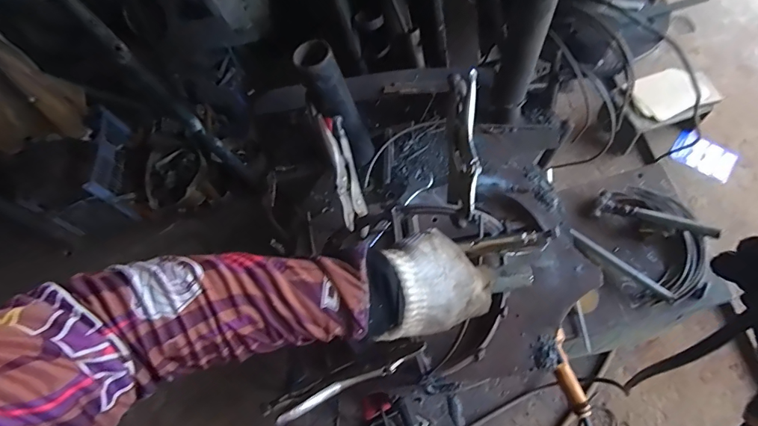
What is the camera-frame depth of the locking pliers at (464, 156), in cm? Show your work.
Opposite edges: (462, 73), (466, 223)
True size parallel to the image plane ≈ 19.3 cm
Size in pixels = √((466 - 462)² + (223 - 73)²) = 150 px
Focal length ≈ 420 px
Depth = focal length × true size / size in pixels = 420 × 19.3 / 150 = 54.0 cm
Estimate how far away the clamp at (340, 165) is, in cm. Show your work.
Opposite edges: (314, 107), (352, 231)
True size parallel to the image plane ≈ 16.8 cm
Size in pixels = √((352 - 314)² + (231 - 107)²) = 130 px
Depth = focal length × true size / size in pixels = 420 × 16.8 / 130 = 54.3 cm
